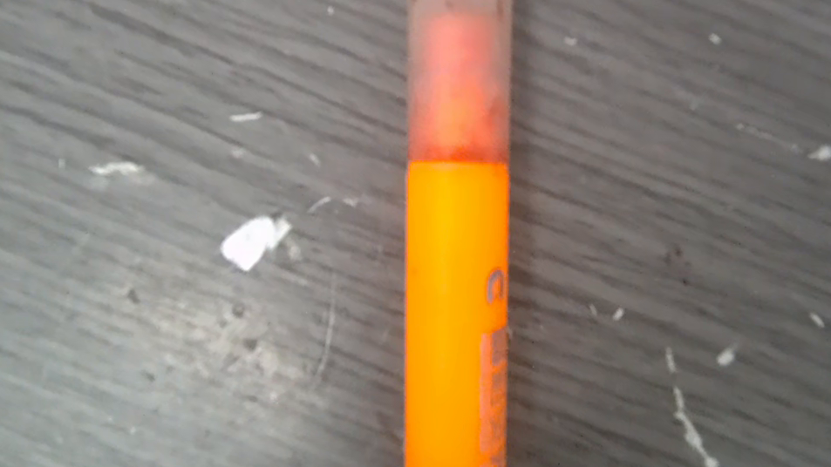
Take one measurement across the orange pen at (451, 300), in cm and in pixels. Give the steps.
Actual size ≈ 1.4 cm
Edges: (406, 300), (506, 300)
Size in the image = 506 − 406 = 100 px
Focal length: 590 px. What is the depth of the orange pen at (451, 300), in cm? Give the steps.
Distance from the camera = focal length × actual size ÷ size in the image = 590 × 1.4 ÷ 100 = 8.3 cm
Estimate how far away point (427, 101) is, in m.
0.082
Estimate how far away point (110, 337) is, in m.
0.097
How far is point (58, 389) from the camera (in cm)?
9.8
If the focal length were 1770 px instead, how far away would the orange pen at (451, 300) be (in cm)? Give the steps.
Distance from the camera = focal length × actual size ÷ size in the image = 1770 × 1.4 ÷ 100 = 24.8 cm
